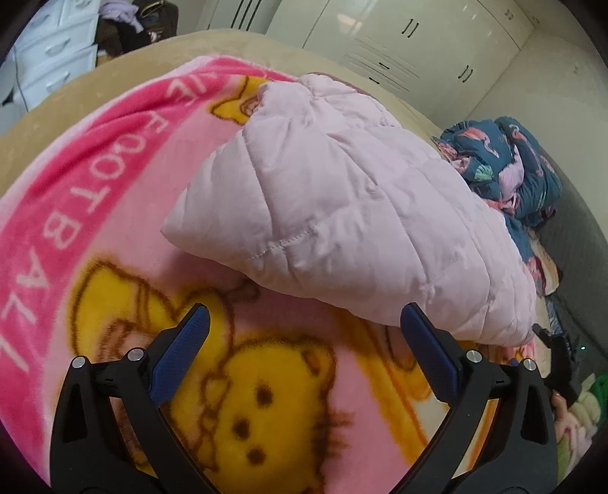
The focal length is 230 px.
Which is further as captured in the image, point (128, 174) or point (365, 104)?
point (365, 104)

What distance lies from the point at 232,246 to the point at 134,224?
0.104 m

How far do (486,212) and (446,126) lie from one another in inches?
110.89

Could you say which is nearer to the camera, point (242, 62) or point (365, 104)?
point (365, 104)

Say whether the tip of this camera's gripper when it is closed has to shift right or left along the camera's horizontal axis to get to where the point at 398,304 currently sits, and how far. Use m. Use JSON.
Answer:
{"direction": "right", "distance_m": 0.062}

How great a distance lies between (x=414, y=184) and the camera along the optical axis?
15.8 centimetres

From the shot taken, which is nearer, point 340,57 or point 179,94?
point 179,94

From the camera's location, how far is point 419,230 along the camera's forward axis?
13.8 cm

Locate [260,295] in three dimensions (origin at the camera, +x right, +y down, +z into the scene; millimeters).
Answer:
(-33, 40, 173)

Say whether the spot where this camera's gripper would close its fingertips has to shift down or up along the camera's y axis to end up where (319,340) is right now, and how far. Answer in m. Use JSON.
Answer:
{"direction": "down", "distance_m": 0.043}

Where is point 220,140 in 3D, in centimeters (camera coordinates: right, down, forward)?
(-9.9, -12.0, 24.7)

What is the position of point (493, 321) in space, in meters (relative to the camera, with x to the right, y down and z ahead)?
(0.201, 0.085, 0.177)

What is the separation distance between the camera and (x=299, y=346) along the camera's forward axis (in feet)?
0.533

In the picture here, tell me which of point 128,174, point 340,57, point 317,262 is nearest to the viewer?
point 317,262

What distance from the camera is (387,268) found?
12.9 cm

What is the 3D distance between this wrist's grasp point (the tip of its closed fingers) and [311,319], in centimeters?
5.6

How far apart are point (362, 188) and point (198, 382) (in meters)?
0.159

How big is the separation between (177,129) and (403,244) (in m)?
0.266

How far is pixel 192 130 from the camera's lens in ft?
0.772

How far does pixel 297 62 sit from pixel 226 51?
0.318 meters

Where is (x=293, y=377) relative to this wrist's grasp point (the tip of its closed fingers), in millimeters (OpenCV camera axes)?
(-7, 62, 16)

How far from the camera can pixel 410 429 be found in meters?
0.150

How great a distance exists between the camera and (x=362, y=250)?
12.5 centimetres

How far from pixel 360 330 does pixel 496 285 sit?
14.4 centimetres

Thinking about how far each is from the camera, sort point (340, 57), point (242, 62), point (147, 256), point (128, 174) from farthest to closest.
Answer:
point (340, 57) > point (242, 62) > point (128, 174) > point (147, 256)

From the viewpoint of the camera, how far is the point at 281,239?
0.118m

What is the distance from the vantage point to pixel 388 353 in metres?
0.192
